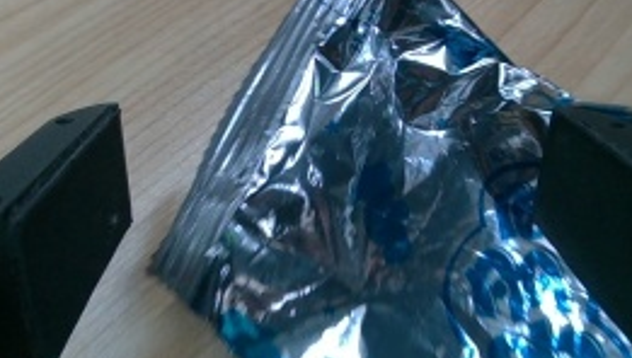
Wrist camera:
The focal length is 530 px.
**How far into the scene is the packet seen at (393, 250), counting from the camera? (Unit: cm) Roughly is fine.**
around 10 cm

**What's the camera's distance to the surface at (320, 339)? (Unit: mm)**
around 95 mm

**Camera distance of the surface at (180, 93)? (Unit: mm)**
around 131 mm

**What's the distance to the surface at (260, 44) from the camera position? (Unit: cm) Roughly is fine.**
around 14 cm

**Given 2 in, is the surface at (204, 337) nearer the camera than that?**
no

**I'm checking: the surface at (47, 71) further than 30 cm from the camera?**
no

